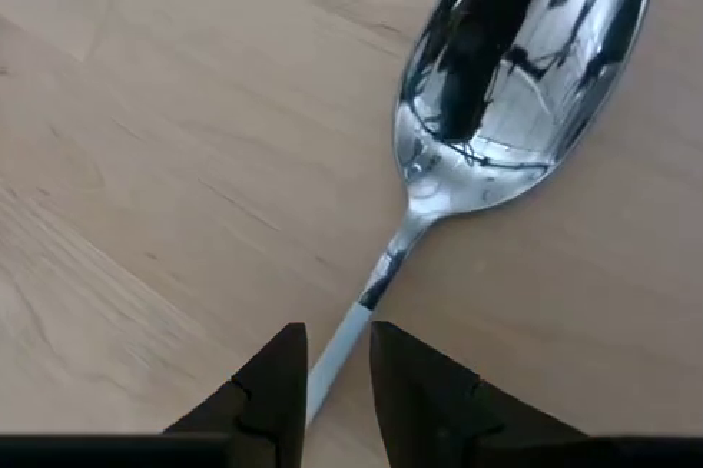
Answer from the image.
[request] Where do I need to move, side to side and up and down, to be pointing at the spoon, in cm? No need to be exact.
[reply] 4 cm to the right and 6 cm up.
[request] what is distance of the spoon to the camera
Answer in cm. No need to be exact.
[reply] 9 cm.
